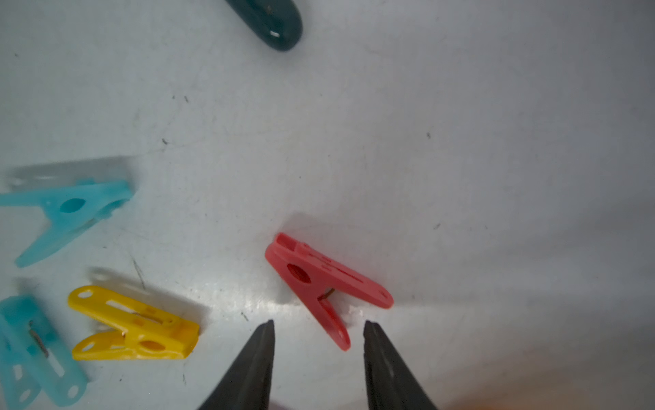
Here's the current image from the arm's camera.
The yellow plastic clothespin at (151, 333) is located 7.4 centimetres from the end effector's fingertips.
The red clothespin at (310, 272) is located 2.6 centimetres from the end effector's fingertips.
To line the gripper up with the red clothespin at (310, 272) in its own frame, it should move 0.5 centimetres to the left and 2.5 centimetres up.
